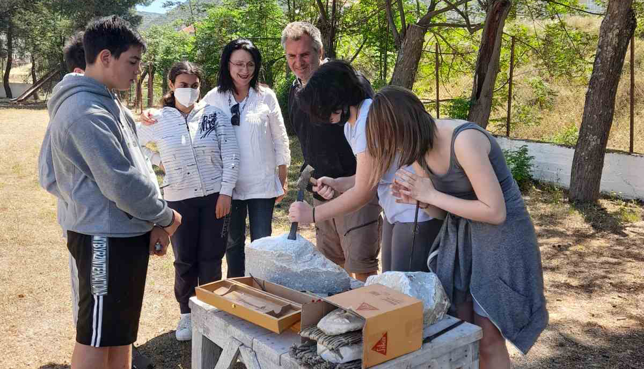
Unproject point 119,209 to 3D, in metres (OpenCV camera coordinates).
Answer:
(-0.79, 0.10, 2.11)

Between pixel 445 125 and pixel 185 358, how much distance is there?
2.09 m

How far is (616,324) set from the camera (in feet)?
11.7

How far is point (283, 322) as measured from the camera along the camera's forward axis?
1653 millimetres

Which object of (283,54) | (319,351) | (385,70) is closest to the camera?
(319,351)

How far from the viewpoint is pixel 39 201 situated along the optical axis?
23.2 ft

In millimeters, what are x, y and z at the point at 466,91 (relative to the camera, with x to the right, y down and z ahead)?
(3265, -2102, 12156)

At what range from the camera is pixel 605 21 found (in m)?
6.33

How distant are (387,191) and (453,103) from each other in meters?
6.79

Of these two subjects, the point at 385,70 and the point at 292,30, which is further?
the point at 385,70

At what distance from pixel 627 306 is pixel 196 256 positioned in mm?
3029

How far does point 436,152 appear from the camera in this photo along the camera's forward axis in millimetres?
1873

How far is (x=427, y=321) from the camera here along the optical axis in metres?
1.74

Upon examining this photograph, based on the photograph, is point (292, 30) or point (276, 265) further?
point (292, 30)

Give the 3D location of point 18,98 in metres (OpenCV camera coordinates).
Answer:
(-14.67, -4.14, 26.03)

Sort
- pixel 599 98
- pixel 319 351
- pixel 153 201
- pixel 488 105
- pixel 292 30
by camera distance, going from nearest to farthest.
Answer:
1. pixel 319 351
2. pixel 153 201
3. pixel 292 30
4. pixel 599 98
5. pixel 488 105

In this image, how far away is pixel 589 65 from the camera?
11820 millimetres

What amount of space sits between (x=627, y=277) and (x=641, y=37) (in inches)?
406

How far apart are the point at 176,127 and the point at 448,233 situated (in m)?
1.79

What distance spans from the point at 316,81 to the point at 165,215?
84 cm

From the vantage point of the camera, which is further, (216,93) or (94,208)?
(216,93)

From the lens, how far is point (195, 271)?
3.21 m

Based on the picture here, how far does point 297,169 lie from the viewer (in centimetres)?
907
